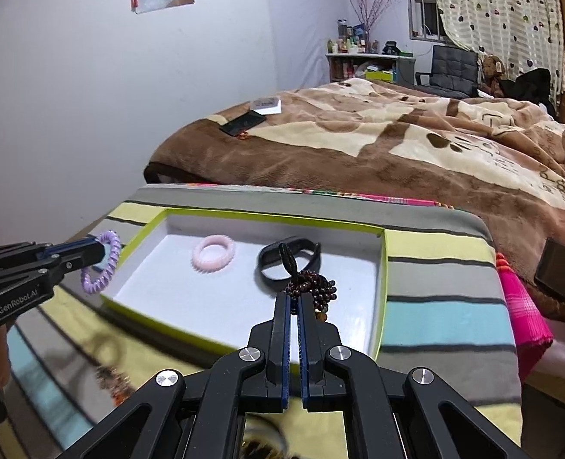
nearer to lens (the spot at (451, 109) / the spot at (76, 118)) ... The spot at (451, 109).
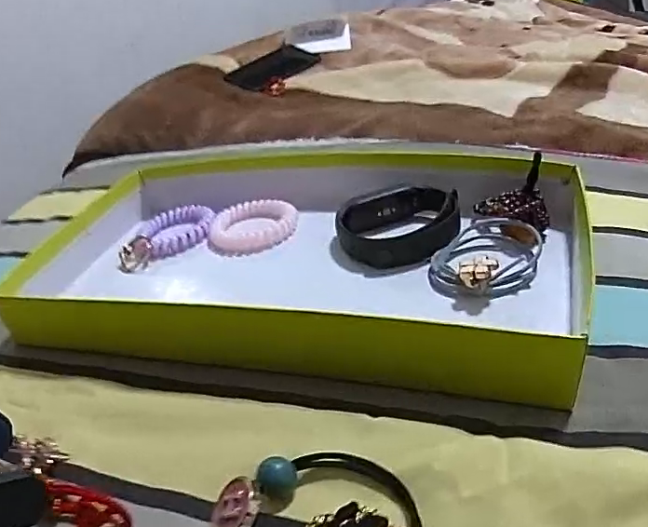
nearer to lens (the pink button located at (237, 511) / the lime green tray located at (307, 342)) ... The pink button.
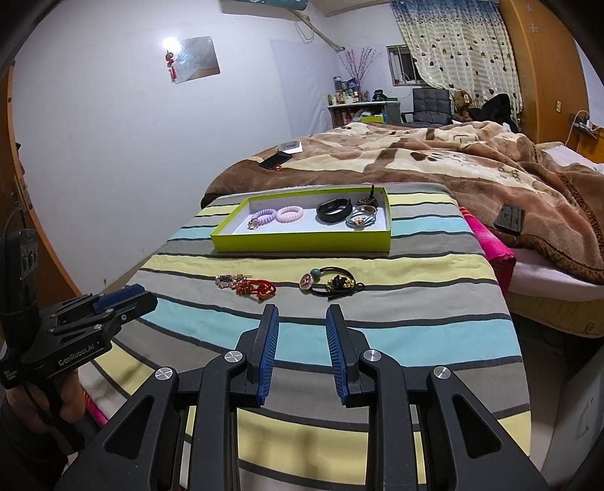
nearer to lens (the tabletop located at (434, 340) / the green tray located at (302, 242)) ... The tabletop.
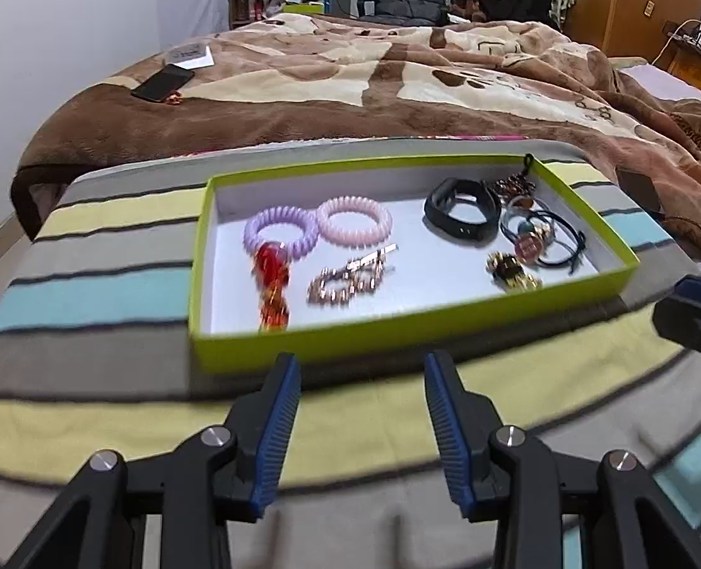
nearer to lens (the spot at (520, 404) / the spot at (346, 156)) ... The spot at (520, 404).
